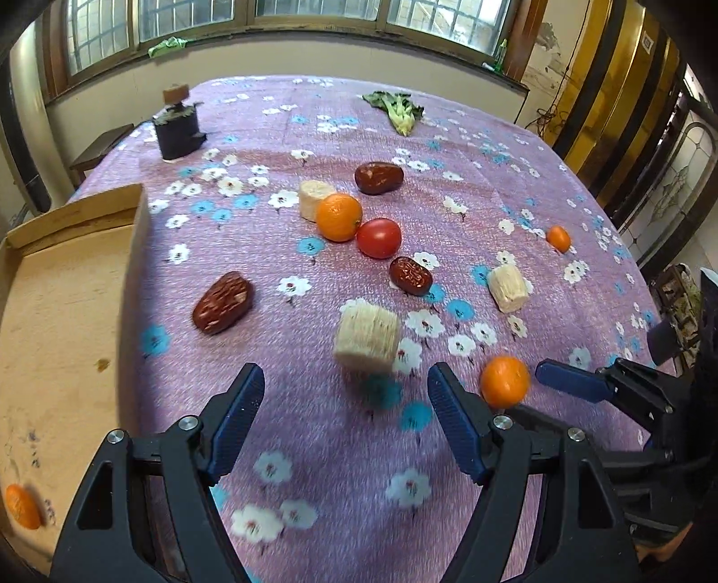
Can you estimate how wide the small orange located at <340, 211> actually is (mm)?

I'd say 34 millimeters.

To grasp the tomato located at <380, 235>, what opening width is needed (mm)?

Around 32 millimeters across.

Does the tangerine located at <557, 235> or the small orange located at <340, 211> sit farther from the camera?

The tangerine, it's more distant.

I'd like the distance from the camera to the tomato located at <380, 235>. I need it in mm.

Approximately 190 millimeters.

